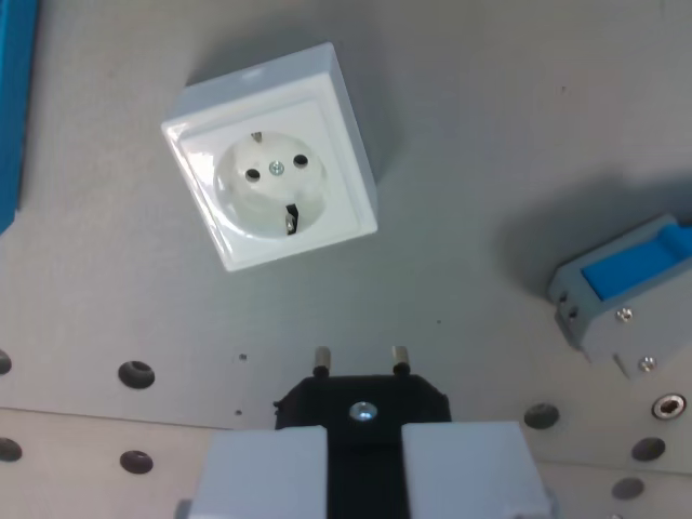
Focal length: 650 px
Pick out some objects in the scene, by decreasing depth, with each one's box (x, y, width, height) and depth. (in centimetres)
1. blue plastic part: [582, 224, 110, 77]; 28.1 cm
2. gray and blue device: [548, 215, 144, 162]; 26.5 cm
3. blue plastic part: [0, 0, 38, 234]; 26.5 cm
4. white power socket: [162, 43, 215, 227]; 24.1 cm

